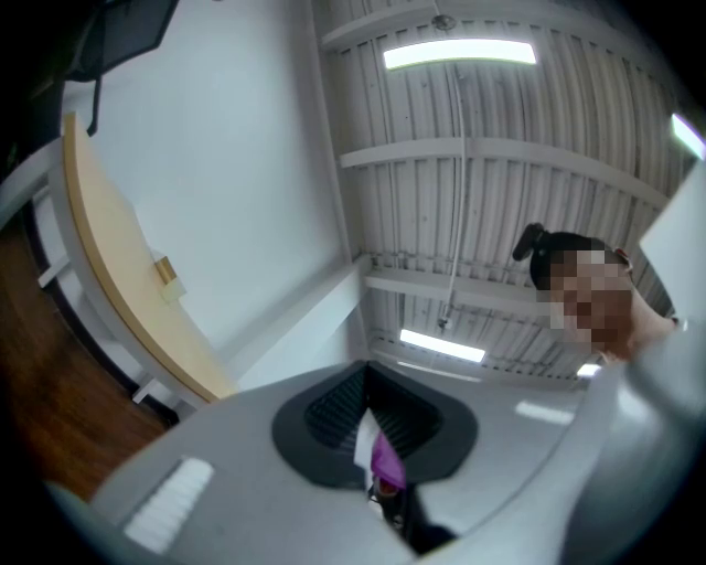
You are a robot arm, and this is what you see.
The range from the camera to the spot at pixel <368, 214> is 2.15 m.
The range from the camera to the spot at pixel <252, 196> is 1.10 m.
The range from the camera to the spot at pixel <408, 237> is 2.07 m.
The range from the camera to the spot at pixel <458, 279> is 1.91 m.
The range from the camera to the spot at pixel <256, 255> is 1.23 m.
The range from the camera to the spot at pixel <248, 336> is 1.24 m.
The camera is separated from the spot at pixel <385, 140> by 1.55 m.
